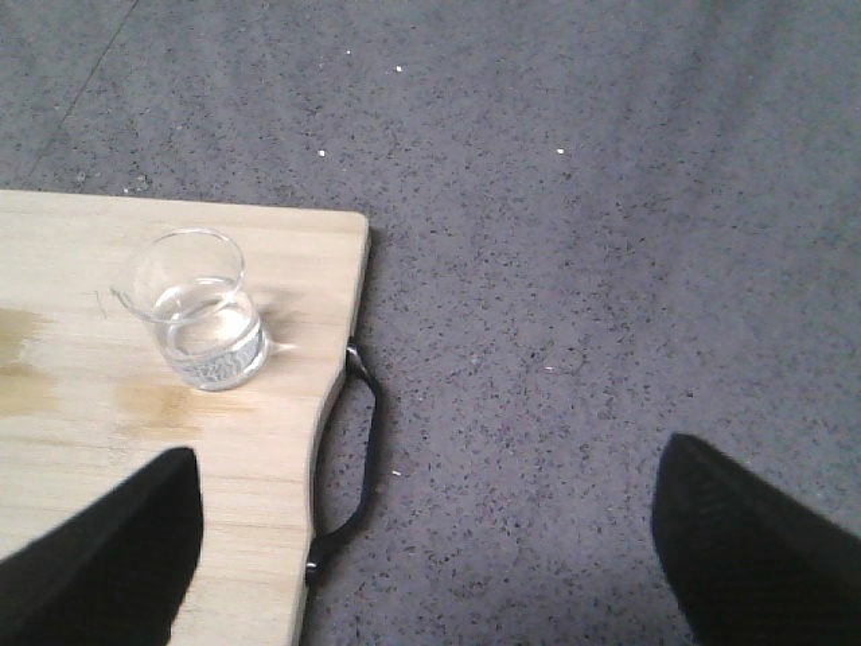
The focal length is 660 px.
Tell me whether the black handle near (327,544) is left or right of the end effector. Should be left.
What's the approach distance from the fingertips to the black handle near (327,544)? Looks like 122 millimetres.
